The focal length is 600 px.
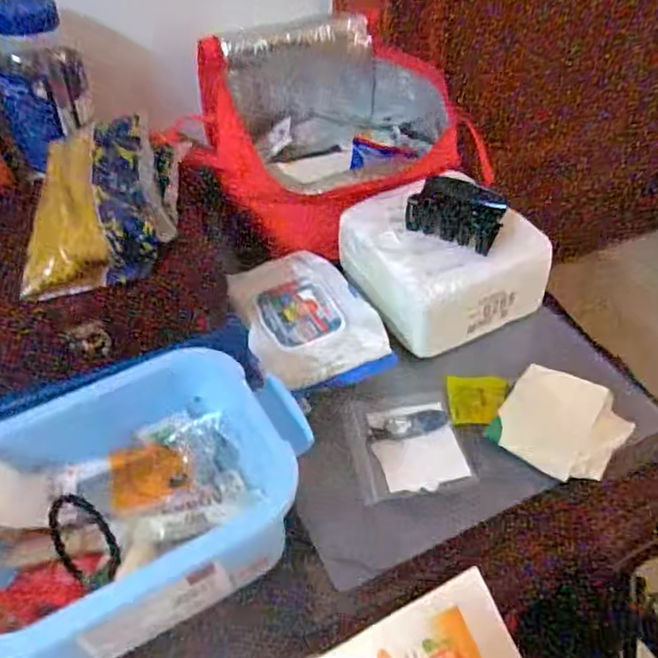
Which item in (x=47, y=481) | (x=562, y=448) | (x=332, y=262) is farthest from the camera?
(x=332, y=262)

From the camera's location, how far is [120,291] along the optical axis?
0.466m

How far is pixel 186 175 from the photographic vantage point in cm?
54.4

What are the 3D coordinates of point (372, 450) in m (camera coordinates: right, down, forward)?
(0.033, 0.092, 0.458)

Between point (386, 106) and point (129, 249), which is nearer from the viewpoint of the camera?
point (129, 249)

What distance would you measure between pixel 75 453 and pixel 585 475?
0.355 meters

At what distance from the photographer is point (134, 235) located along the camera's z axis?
1.545 feet

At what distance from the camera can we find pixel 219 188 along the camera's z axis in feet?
1.855

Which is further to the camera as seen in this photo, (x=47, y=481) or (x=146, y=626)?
(x=47, y=481)

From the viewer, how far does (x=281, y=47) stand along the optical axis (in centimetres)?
66.4

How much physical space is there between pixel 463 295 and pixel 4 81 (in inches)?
18.33

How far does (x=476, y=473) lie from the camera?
0.452 m

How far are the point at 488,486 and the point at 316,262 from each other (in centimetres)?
25.8

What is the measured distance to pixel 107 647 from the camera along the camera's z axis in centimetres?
35.0

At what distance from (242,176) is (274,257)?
0.082m

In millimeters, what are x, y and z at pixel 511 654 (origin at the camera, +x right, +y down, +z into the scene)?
(121, 216, 401)

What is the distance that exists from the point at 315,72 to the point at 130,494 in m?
0.505

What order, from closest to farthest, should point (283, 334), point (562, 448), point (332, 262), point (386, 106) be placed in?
point (562, 448), point (283, 334), point (332, 262), point (386, 106)

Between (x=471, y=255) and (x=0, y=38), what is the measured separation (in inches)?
18.18

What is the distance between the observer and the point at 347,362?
479 millimetres

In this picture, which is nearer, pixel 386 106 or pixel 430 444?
pixel 430 444

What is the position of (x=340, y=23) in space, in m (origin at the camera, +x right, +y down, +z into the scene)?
(0.013, -0.337, 0.666)

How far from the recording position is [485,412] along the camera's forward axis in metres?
0.487
